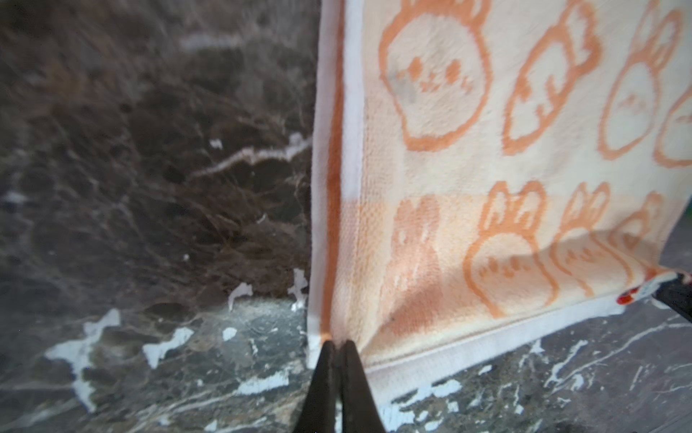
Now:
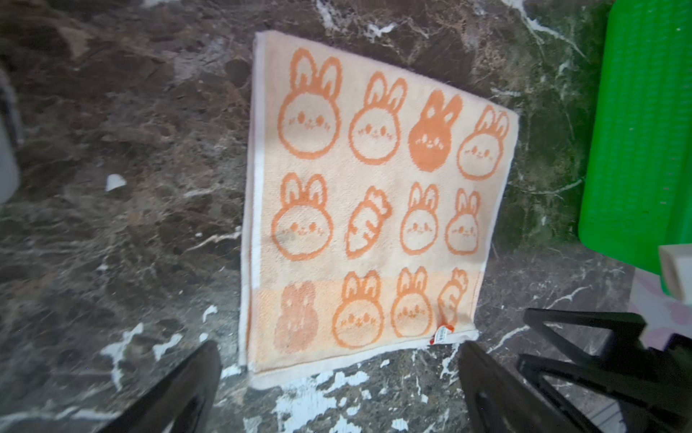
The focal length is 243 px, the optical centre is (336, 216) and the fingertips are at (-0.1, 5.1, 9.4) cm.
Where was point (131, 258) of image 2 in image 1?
[75, 182]
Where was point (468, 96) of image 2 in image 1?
out of view
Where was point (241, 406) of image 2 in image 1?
[287, 426]
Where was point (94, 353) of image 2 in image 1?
[34, 356]
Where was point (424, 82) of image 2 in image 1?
out of view
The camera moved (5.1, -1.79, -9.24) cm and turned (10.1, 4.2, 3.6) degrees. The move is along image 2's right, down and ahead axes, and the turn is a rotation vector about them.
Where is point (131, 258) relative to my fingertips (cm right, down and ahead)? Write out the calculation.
In image 1: (75, 182)
Lens distortion: small
Without the rotation = (75, 182) rotated by (-10.1, -4.2, -3.6) degrees = (34, 242)
Disparity in x = 34 - 131 = -97 px
Pixels from centre = 34 - 336 = -302 px
Depth = (focal length * move right - pixels from centre * move ahead) / disparity = (243 * 5.1 - (-302) * (-9.24)) / (-97) = (1239.3 - 2790.48) / (-97) = -1551.18 / (-97) = 16.0 cm
Right of the camera ≈ -13.6 cm
Down from the camera ≈ 2.6 cm
From the fingertips = (right, down, depth) - fingertips = (-13.6, 2.6, 16.0) - (-0.1, 5.1, 9.4) = (-13.5, -2.5, 6.6) cm
Between the fingers? no
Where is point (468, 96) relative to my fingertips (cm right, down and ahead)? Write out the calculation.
In image 1: out of view, so can't triangulate
Depth ≈ 23.5 cm
Right of the camera ≈ 12.7 cm
Down from the camera ≈ -10.9 cm
From the fingertips = (right, down, depth) - fingertips = (12.7, -10.9, 23.5) - (-0.1, 5.1, 9.4) = (12.8, -16.0, 14.1) cm
Between the fingers? no
